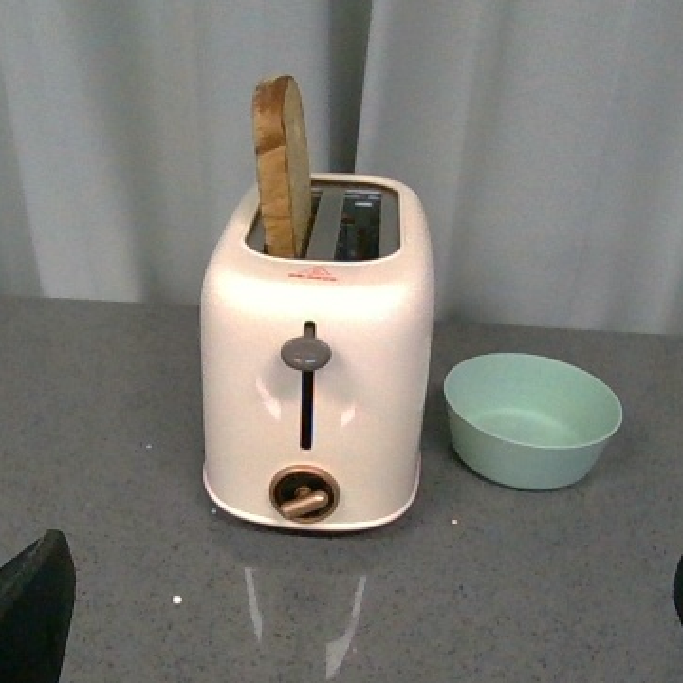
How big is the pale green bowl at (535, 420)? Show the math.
Physical size ≈ 11.4 cm
Edge pixels: (450, 421), (621, 421)
Size in pixels = 621 − 450 = 171 px
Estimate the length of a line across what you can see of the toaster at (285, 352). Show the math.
Physical size ≈ 12.0 cm
Edge pixels: (202, 352), (429, 352)
Size in pixels = 429 − 202 = 227 px
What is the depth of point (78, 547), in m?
0.446
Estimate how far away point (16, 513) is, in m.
0.470
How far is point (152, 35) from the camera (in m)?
0.622
